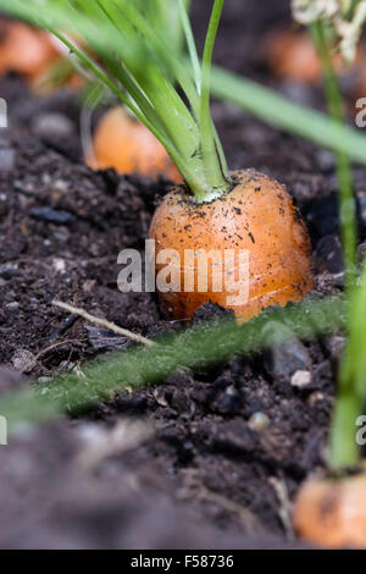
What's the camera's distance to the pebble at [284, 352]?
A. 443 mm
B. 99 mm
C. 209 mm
C

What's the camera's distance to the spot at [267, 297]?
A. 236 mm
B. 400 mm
A

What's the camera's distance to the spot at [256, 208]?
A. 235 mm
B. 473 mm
A

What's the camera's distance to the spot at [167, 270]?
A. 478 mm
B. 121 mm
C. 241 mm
C

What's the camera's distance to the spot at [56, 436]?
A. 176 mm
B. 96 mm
A

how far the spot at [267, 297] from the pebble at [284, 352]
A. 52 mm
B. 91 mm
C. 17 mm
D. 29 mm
D

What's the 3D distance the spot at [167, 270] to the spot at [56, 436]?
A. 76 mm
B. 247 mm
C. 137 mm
A

